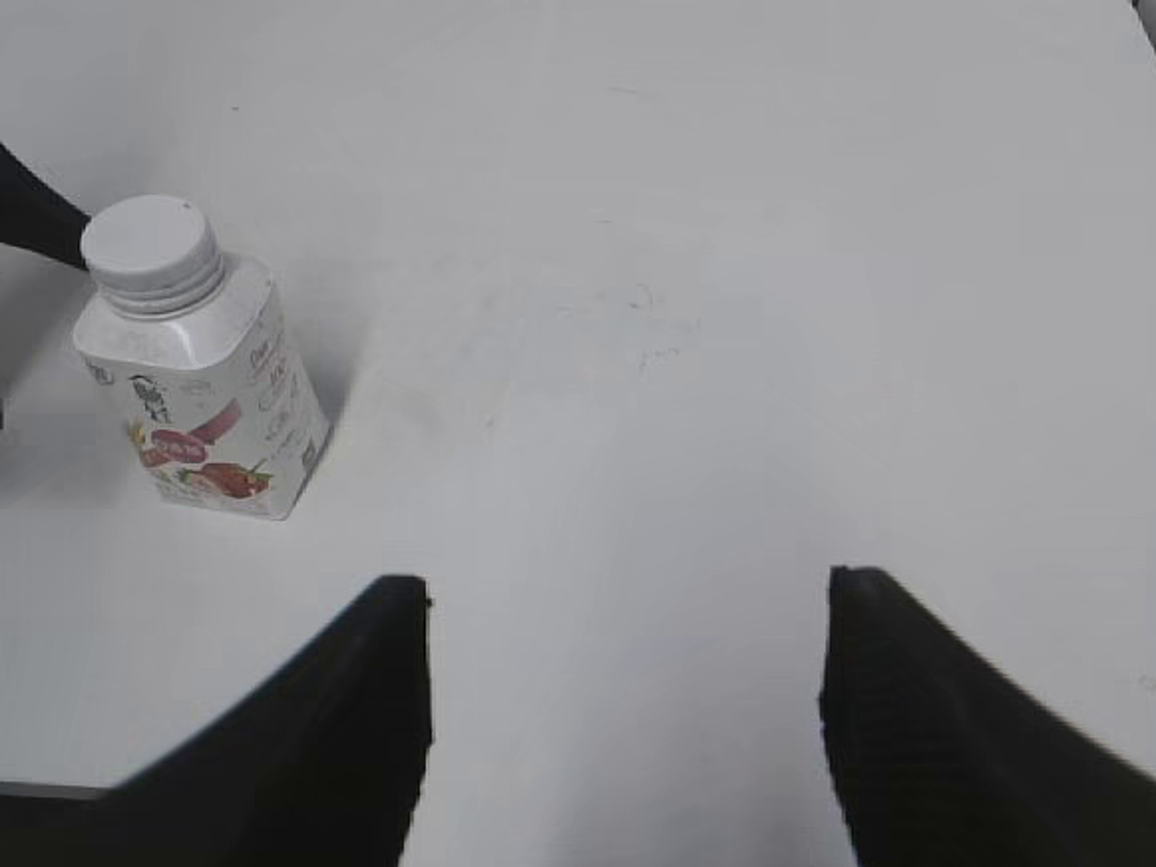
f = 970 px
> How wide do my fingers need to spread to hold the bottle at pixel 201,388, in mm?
About 63 mm
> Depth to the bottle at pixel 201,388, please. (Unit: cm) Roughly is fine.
About 32 cm
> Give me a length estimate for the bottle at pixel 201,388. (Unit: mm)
About 133 mm
